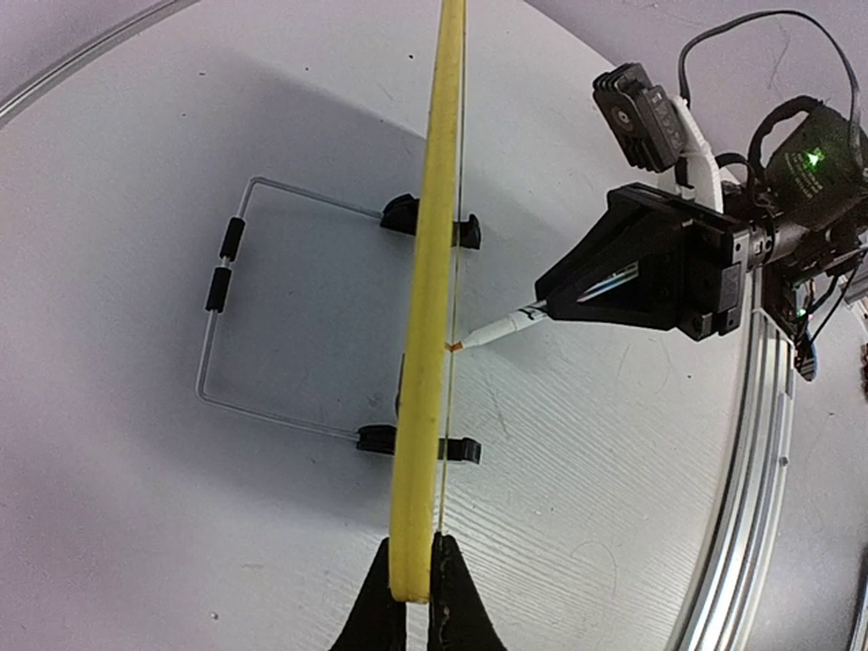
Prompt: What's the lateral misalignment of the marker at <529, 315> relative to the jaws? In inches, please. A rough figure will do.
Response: Right: 2 inches

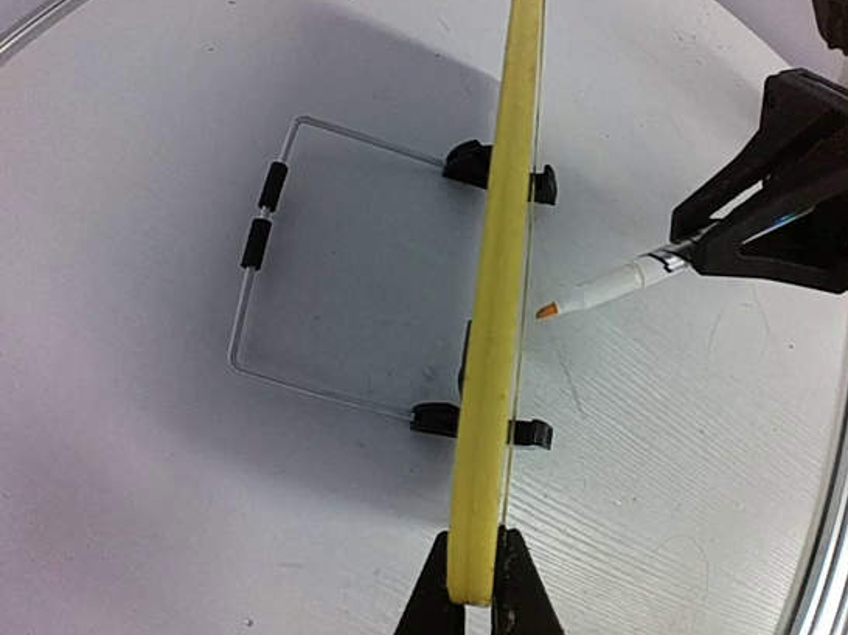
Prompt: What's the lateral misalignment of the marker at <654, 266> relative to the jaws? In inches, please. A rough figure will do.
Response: Right: 2 inches

